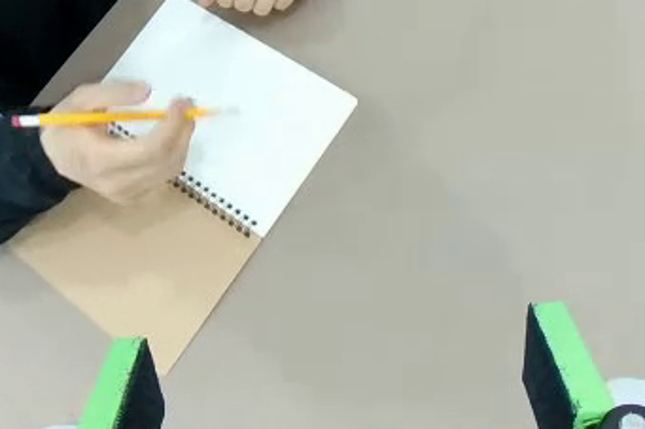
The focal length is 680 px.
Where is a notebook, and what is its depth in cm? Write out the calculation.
Location: (150, 267)
Endpoints: (81, 309), (263, 44)
Apparent size = √((263 - 81)² + (309 - 44)²) = 321 px
True size ≈ 28.0 cm
Depth = focal length · true size / apparent size = 680 · 28.0 / 321 = 59.3 cm
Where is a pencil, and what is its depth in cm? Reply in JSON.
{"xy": [89, 120], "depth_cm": 48.1}
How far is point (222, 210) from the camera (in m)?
0.559
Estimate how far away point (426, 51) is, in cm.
57.5
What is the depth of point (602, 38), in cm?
55.2
